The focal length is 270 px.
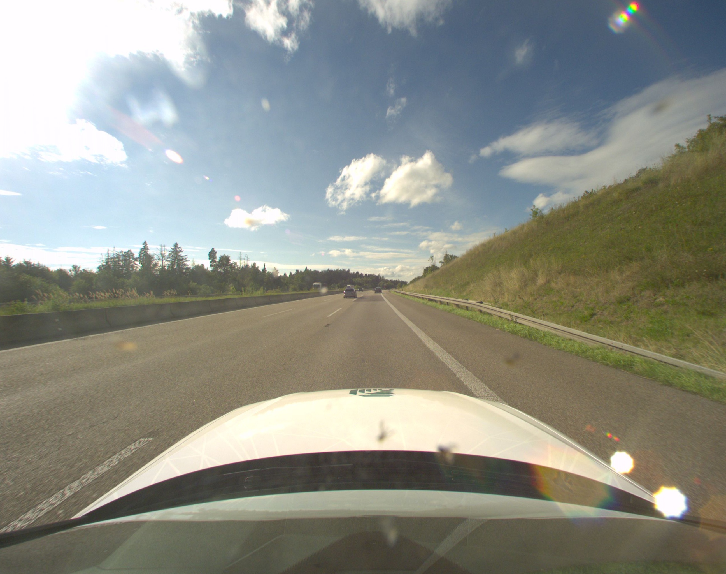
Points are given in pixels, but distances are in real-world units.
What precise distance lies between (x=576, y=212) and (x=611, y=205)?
11.3ft

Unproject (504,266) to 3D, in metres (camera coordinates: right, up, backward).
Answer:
(10.40, 1.41, -20.64)

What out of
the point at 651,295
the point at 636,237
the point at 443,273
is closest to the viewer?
the point at 651,295

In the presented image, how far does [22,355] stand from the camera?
6547 mm

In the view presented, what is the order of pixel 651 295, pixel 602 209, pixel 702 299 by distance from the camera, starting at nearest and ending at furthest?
1. pixel 702 299
2. pixel 651 295
3. pixel 602 209

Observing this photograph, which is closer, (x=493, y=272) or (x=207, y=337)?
(x=207, y=337)

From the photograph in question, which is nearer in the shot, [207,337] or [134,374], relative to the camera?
[134,374]

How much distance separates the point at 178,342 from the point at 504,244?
109ft

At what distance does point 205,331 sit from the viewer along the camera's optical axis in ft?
32.6

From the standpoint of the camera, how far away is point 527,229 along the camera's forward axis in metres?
30.0

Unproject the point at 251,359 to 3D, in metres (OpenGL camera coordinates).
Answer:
(-2.49, -1.57, -5.81)

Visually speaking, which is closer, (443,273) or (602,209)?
(602,209)

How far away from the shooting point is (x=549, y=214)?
2706 cm

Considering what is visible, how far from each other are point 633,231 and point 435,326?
1184cm

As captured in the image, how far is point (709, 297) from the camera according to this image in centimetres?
709

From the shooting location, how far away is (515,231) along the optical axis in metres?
32.5

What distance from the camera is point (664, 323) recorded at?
23.7 feet

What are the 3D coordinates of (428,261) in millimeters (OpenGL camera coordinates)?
(14005, 5543, -62677)

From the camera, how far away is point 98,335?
30.7ft

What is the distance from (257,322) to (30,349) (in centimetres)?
645

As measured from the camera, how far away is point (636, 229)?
1341cm

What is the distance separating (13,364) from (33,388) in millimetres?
2564

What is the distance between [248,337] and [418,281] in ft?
153
